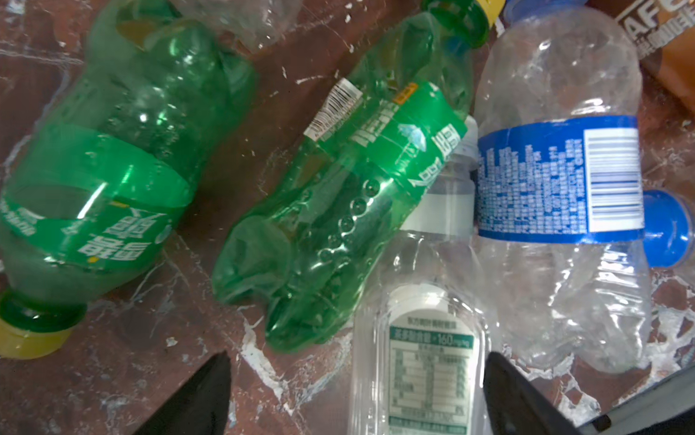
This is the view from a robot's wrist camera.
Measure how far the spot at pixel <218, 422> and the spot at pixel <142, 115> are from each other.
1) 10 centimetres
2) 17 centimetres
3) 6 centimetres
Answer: 1
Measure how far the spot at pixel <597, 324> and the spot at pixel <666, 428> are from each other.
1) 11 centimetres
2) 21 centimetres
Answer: 1
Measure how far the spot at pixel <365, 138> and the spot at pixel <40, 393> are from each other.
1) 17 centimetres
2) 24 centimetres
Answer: 2
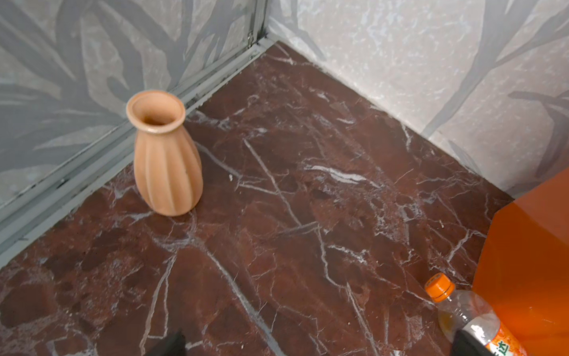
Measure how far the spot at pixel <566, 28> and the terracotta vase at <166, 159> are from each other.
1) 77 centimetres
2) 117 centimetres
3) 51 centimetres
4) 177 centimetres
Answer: 3
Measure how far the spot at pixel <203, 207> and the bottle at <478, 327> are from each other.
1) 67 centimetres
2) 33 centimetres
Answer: 2
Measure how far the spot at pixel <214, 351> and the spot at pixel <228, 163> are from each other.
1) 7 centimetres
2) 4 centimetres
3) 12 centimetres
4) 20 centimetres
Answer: 4
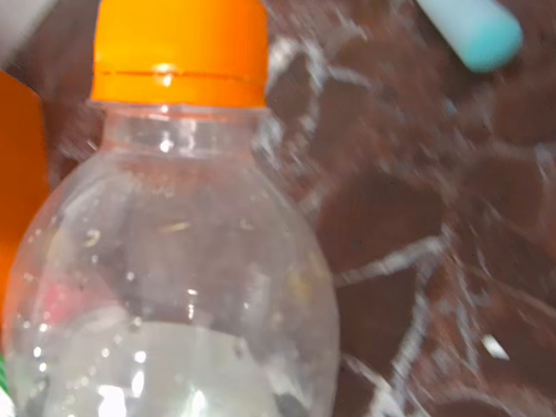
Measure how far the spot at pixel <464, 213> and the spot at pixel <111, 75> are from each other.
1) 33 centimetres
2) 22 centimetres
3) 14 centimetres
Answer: 2
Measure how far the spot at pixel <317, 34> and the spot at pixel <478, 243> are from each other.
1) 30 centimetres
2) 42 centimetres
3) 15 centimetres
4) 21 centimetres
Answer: 3
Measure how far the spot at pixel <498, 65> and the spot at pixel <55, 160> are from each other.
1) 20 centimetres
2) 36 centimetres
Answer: 2
